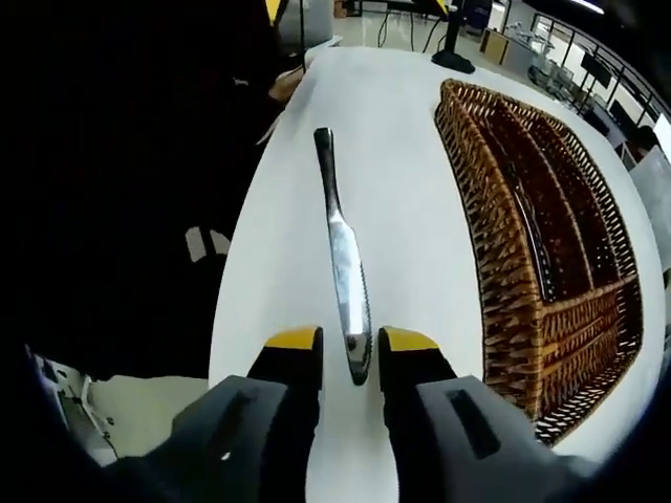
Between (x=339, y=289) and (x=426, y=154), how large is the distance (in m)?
0.153

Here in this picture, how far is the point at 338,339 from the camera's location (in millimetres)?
125

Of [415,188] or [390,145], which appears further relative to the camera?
[390,145]

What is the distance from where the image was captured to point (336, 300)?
137 millimetres

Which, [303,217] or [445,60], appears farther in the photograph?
[445,60]

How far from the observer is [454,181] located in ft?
0.599

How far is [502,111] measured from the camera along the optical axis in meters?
0.191

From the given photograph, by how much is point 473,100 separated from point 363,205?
210mm

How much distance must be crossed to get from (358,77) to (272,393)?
1.267 ft

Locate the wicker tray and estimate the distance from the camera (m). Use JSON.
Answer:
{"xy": [503, 283], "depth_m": 0.110}

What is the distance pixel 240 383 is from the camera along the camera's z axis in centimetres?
6.1

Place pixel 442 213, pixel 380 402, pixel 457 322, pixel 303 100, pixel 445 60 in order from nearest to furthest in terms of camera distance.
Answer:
pixel 380 402 → pixel 457 322 → pixel 442 213 → pixel 303 100 → pixel 445 60

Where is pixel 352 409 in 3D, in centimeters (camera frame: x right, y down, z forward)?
(0.3, 10.7, 10.3)

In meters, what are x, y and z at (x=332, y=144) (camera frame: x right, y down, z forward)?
(-0.014, -0.088, 0.206)

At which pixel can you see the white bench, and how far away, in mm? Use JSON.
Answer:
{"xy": [409, 199], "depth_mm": 173}

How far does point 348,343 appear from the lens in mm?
122

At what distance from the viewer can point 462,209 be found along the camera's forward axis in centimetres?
16.9

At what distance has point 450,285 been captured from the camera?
13.9cm

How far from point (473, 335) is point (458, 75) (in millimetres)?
464
